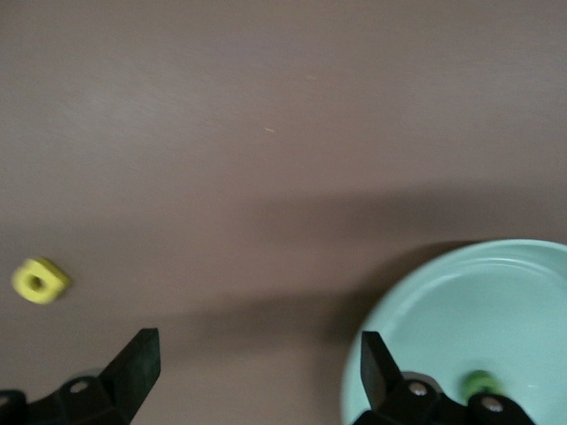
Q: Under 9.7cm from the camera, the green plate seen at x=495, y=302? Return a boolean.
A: False
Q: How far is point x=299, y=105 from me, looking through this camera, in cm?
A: 21.0cm.
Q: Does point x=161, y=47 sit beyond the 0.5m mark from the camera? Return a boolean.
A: False
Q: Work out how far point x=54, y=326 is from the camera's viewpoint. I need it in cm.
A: 23.0cm.
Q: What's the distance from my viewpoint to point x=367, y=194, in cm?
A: 21.9cm.
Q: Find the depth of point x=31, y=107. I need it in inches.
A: 8.2in.
